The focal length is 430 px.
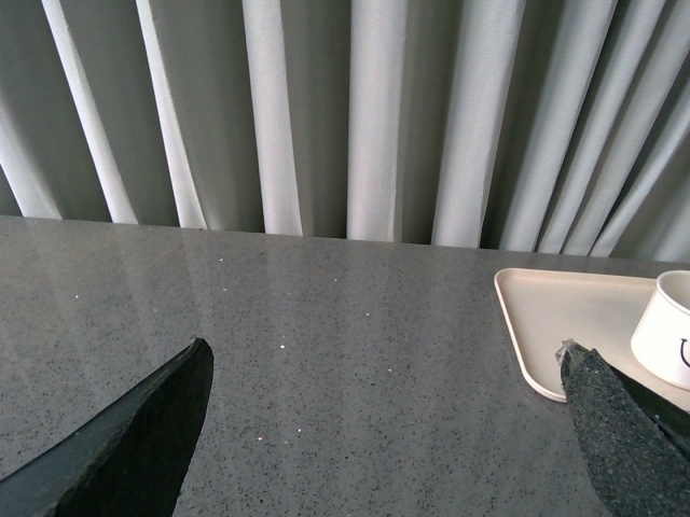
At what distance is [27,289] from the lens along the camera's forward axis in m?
0.545

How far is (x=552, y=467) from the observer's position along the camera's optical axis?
344mm

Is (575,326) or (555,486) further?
(575,326)

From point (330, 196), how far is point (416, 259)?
0.165 m

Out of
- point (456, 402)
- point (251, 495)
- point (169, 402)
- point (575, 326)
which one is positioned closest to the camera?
point (169, 402)

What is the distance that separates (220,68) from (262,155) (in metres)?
0.125

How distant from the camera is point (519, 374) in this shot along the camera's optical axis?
43.0cm

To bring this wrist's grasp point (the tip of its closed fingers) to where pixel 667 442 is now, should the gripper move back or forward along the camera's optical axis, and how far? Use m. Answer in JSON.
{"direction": "back", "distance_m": 0.033}

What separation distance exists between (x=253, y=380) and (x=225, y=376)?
2.9 centimetres

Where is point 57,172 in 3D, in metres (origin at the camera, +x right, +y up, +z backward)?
(-0.458, 0.146, -0.682)

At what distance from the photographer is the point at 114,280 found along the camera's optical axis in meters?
0.563

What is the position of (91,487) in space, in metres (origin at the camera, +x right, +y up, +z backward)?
(-0.035, -0.031, -0.060)

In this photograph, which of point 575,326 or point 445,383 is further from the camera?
point 575,326

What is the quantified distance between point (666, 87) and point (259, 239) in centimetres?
55.4

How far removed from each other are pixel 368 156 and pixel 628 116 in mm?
320

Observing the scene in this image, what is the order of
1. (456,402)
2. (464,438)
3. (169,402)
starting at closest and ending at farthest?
(169,402), (464,438), (456,402)

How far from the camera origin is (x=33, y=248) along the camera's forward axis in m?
0.631

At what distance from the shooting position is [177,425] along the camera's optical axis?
8.3cm

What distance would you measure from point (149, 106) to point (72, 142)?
0.156 metres

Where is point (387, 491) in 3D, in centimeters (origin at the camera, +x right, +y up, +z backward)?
(3.3, -17.3, -32.5)

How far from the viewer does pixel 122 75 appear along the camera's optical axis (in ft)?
1.916

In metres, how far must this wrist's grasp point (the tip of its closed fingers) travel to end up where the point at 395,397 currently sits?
0.321

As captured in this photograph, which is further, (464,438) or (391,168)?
(391,168)

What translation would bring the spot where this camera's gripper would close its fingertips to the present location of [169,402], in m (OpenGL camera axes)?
(-0.041, -0.004, 0.023)

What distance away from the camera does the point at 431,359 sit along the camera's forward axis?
0.447 meters

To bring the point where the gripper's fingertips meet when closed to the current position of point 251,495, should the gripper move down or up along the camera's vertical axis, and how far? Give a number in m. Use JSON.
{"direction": "down", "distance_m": 0.152}

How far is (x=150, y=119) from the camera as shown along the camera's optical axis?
0.627m
